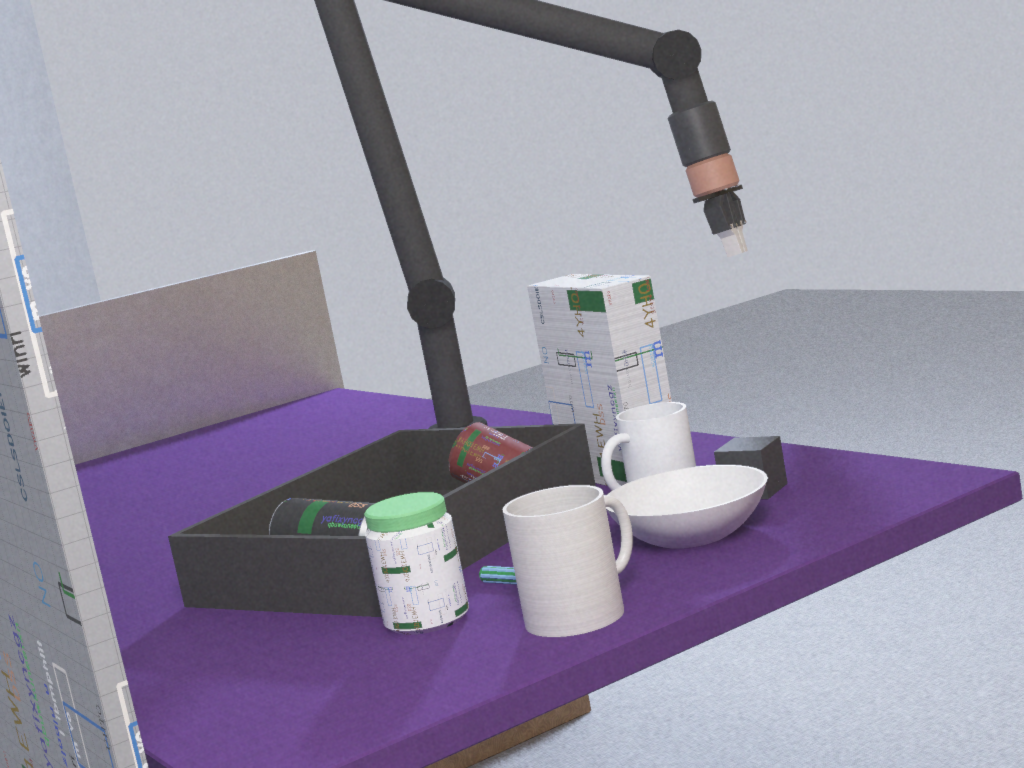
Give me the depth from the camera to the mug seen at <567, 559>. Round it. approximately 4 ft
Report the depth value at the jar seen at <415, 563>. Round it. approximately 5 ft
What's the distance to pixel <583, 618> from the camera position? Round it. approximately 4 ft
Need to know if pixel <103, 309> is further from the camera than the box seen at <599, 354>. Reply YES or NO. YES
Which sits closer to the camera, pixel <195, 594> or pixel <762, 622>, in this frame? pixel <195, 594>
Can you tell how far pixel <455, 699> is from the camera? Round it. approximately 4 ft
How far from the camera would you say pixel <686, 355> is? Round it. approximately 22 ft
